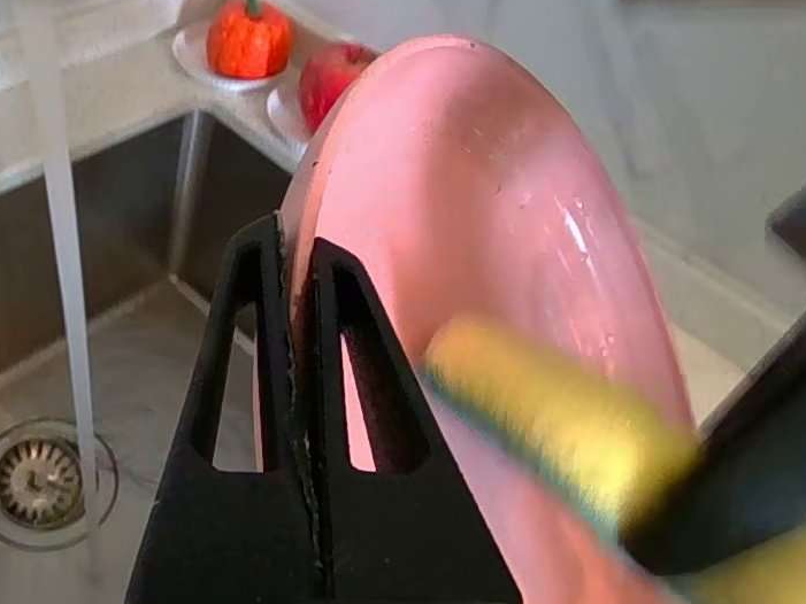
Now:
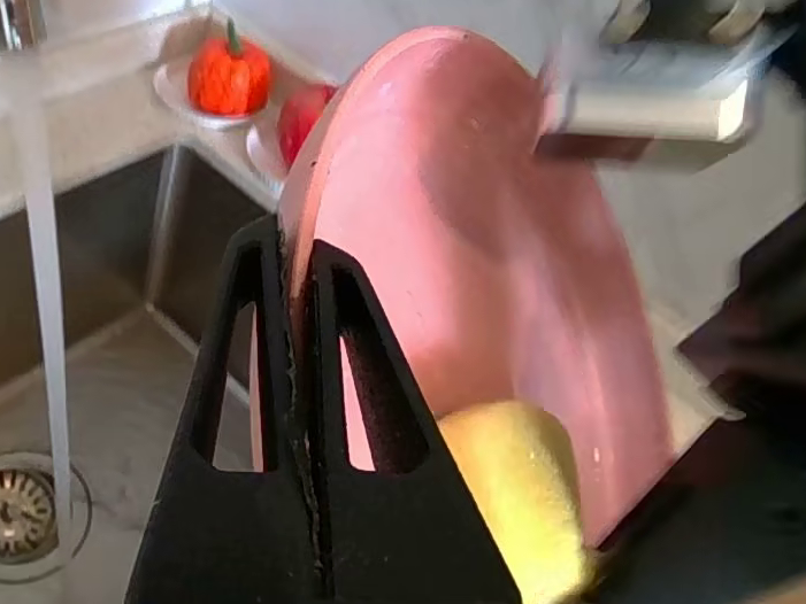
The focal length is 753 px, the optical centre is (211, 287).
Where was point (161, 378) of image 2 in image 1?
[185, 348]
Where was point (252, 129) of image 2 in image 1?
[272, 91]
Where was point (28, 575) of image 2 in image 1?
[56, 543]
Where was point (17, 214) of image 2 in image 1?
[36, 181]
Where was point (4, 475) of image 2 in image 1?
[30, 445]
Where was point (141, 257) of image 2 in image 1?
[164, 227]
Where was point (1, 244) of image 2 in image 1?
[21, 211]
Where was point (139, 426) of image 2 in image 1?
[164, 396]
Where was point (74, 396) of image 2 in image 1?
[98, 367]
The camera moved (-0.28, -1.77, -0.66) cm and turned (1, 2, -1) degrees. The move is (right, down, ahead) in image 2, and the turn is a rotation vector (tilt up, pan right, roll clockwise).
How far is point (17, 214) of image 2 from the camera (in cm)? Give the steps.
Match in image 1: (36, 181)
Lens distortion: small
With the camera's turn undone = (36, 181) rotated by (-1, -2, 1) degrees = (10, 190)
Parallax in y = 190 − 214 = -24 px
Pixels from centre = 190 − 287 = -97 px
Depth = (focal length × move down − pixels from centre × move ahead) ÷ parallax = (753 × (-1.77) − (-97) × (-0.66)) ÷ (-24) = (-1332.81 − 64.02) ÷ (-24) = -1396.83 ÷ (-24) = 58.2 cm
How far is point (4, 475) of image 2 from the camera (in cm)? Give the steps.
Match in image 1: (30, 445)
Lens distortion: small
With the camera's turn undone = (30, 445) rotated by (-1, -2, 1) degrees = (-2, 457)
Parallax in y = 457 − 475 = -18 px
Pixels from centre = 457 − 287 = 170 px
Depth = (focal length × move down − pixels from centre × move ahead) ÷ parallax = (753 × (-1.77) − 170 × (-0.66)) ÷ (-18) = (-1332.81 − (-112.2)) ÷ (-18) = -1220.61 ÷ (-18) = 67.8 cm
